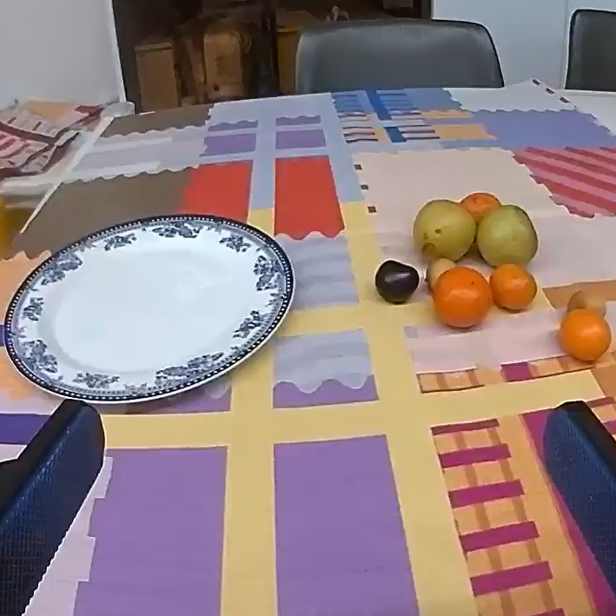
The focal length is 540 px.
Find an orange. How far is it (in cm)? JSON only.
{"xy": [461, 295], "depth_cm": 33.4}
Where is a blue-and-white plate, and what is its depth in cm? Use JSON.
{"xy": [148, 308], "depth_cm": 37.5}
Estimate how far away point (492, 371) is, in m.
0.314
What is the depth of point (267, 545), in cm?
22.5
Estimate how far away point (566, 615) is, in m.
0.180
